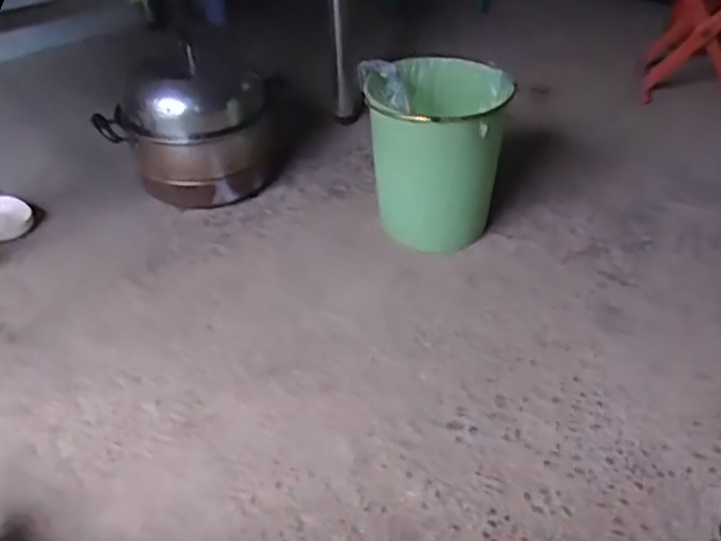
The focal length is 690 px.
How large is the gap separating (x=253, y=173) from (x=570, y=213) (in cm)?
61.5

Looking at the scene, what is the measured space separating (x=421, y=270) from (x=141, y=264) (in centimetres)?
48.8

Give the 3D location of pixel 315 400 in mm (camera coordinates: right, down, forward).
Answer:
(-61, 177, 945)

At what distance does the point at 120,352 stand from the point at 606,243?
2.744 feet

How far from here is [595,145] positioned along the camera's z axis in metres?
1.591

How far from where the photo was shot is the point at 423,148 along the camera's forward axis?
3.436 feet

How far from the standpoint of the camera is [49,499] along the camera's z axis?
2.711 ft

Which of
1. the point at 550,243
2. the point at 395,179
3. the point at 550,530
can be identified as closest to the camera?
the point at 550,530

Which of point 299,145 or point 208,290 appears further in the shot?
point 299,145

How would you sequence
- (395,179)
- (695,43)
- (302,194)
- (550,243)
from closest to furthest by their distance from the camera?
1. (395,179)
2. (550,243)
3. (302,194)
4. (695,43)

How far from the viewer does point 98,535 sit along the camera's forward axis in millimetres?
791

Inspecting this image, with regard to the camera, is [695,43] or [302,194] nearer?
[302,194]

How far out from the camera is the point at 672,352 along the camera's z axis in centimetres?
99.2

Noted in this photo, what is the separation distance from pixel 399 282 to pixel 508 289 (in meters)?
0.182

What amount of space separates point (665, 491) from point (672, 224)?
57.9 cm

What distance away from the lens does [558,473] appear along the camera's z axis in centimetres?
84.2

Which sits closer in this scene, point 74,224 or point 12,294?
point 12,294

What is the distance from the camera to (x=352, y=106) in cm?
160.9

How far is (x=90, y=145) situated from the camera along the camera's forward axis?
1573mm

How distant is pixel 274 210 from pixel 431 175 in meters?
0.374

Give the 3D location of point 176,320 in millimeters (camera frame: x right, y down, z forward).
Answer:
(-290, 79, 1101)

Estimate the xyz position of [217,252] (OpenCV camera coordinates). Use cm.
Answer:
(-25.1, -3.2, 122.9)

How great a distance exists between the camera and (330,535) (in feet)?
2.590
